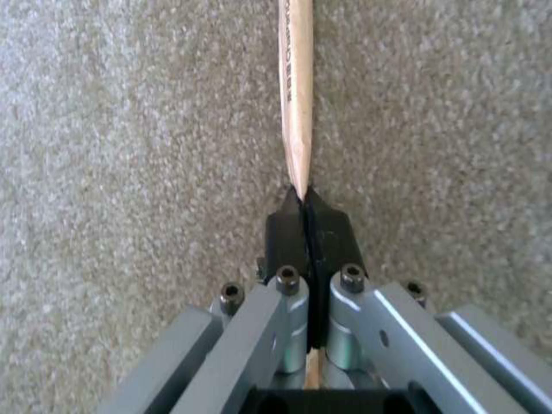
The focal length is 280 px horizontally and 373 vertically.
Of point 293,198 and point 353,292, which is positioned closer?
point 353,292

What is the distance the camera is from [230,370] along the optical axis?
2.41 inches

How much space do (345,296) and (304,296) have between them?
13 mm

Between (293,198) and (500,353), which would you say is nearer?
(500,353)

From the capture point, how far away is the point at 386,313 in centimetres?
7.7

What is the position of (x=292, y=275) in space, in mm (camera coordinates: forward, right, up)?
(92, 5, -17)

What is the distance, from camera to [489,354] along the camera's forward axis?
67mm

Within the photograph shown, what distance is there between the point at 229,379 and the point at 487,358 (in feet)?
0.203

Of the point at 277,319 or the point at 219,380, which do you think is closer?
the point at 219,380

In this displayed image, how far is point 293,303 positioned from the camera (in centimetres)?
8.8

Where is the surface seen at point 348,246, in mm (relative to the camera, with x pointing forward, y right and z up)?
(106, 27, -11)

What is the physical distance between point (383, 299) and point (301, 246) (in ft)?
0.117

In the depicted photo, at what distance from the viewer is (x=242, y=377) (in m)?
0.061

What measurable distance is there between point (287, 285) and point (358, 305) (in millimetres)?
23

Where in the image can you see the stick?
(296, 86)

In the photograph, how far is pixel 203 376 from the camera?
0.060 m

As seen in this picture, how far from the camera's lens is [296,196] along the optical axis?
0.439 ft

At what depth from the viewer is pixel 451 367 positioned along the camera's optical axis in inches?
2.36
